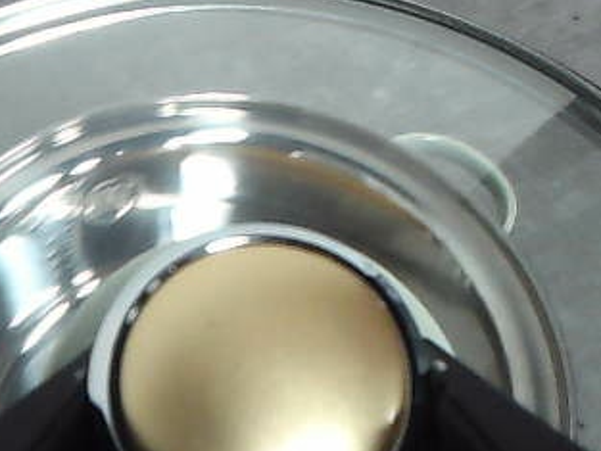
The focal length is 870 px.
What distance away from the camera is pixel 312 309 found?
11.1 centimetres

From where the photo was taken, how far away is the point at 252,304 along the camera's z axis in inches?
4.35

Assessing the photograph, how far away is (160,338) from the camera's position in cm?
10.8

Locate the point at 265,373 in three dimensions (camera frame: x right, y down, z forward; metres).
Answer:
(-0.004, 0.018, 0.106)

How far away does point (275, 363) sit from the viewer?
0.350ft

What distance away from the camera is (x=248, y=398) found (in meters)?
0.104

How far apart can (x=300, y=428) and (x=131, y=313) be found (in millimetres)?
26

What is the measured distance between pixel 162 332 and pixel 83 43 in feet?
0.435

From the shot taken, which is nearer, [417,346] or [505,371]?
[417,346]

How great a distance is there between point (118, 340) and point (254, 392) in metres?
0.019

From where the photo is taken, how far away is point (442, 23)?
0.765ft

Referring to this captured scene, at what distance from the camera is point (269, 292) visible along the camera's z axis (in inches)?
4.40

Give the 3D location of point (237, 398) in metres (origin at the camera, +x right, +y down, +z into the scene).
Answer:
(-0.008, 0.021, 0.104)

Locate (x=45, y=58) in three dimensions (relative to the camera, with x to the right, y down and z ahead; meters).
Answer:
(-0.064, -0.042, 0.216)

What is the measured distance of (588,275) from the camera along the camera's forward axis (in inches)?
20.70

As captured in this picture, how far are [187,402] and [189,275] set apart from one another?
1.7 cm

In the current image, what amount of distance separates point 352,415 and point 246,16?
0.153 m

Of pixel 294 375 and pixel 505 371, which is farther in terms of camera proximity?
pixel 505 371

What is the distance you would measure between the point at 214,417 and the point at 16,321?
111mm

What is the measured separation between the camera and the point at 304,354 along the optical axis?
0.108 meters
